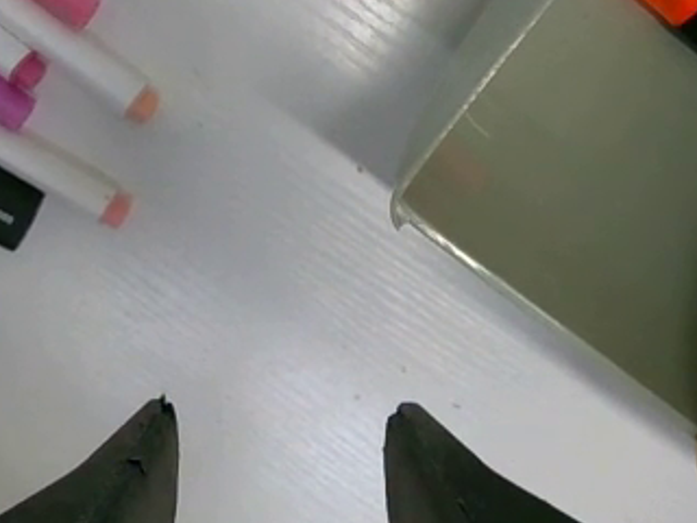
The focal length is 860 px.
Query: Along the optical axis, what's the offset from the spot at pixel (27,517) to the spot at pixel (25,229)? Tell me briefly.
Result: The gap is 19.4 cm.
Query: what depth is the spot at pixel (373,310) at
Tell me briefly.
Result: Its depth is about 31.0 cm.
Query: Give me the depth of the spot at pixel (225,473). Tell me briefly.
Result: I'd estimate 32.5 cm.
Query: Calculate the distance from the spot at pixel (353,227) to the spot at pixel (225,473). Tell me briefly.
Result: ~10.8 cm
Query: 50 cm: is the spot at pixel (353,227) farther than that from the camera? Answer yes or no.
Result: no
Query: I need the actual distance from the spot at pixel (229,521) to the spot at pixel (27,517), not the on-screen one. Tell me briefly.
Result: I get 25.2 cm.
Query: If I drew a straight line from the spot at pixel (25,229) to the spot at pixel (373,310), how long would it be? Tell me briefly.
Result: 12.4 cm or so.
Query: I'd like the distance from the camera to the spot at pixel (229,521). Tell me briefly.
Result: It's roughly 33.1 cm from the lens.
